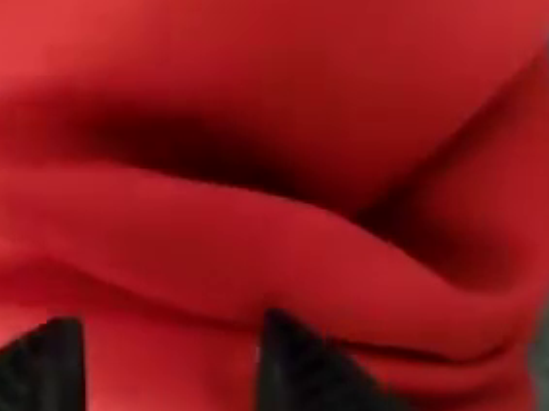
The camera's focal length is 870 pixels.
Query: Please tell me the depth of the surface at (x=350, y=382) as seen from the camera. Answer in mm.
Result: 116 millimeters
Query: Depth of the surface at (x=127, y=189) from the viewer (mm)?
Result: 131 millimeters
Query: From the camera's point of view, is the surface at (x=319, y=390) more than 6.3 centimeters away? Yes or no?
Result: yes
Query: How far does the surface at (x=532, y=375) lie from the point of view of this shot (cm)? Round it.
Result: 20 centimeters
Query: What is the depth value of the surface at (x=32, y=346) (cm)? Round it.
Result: 12 centimeters
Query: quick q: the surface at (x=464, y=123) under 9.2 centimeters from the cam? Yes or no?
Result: no
